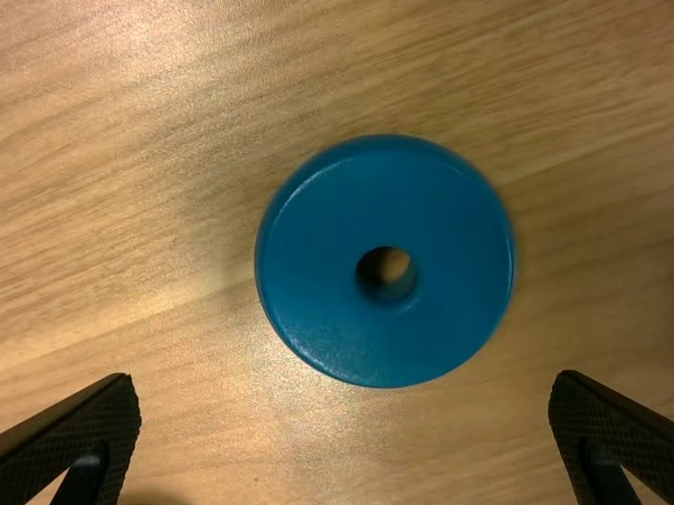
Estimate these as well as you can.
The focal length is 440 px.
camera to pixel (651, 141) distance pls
Its depth is about 114 millimetres.
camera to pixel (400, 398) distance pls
Its depth is about 139 millimetres.
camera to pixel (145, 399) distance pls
Its depth is about 143 millimetres.
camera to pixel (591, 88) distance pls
Its depth is about 111 millimetres.
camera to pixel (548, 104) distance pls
Its depth is about 113 millimetres.
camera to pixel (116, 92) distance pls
Its depth is about 116 millimetres.
